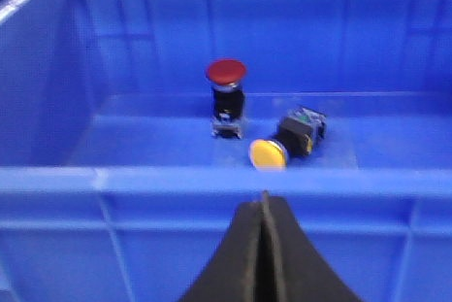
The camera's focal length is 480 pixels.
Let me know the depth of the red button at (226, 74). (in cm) 45.0 centimeters
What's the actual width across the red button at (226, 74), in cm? 3.9 centimeters
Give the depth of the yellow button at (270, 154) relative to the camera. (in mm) 431 millimeters
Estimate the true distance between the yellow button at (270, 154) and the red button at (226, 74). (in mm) 86 millimeters
